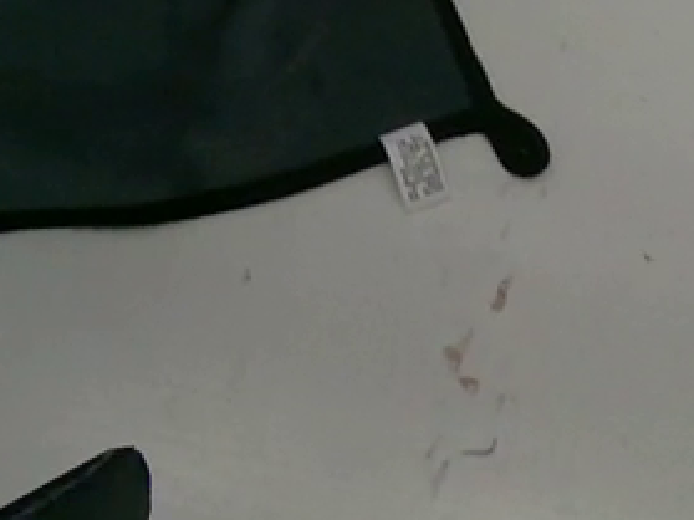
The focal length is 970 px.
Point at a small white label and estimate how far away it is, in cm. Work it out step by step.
Pixel: (411, 153)
Endpoints: (403, 130), (430, 203)
Span in the image = sqrt((430 - 403)^2 + (203 - 130)^2) = 78 px
Real span ≈ 3.4 cm
Distance = focal length * real span / span in the image = 970 * 3.4 / 78 = 42.3 cm
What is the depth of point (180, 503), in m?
0.376
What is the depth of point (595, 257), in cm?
42.9
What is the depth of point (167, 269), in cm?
40.0
